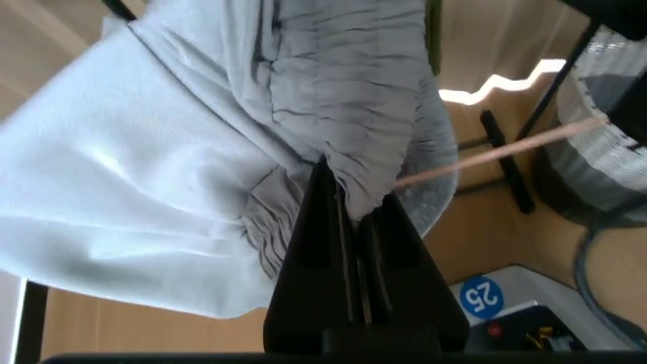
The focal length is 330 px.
> Can you tell how far the surface at column 466, row 182 is from the camera (centimeters)? Tell me briefly.
111.1cm from the camera.
> Give an estimate of the distance between the surface at column 466, row 182 and the surface at column 49, row 61. Report lengths in centimeters. Tell me briefly.
roughly 117.4cm
> Camera-wise, the surface at column 49, row 61 or the surface at column 450, row 89, which is closer? Tell me briefly.
the surface at column 49, row 61
